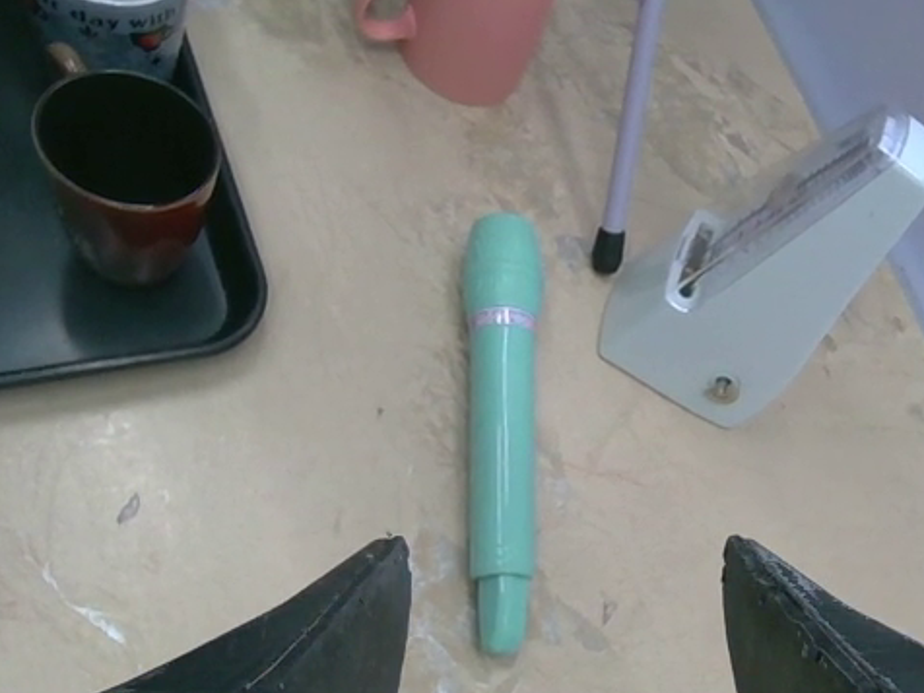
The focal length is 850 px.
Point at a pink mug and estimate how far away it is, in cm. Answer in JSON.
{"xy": [468, 30], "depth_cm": 48.4}
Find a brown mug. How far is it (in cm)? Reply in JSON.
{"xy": [125, 140], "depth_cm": 36.5}
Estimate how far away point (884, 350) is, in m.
0.626
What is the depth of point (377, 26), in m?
0.493
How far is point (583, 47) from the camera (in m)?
0.597
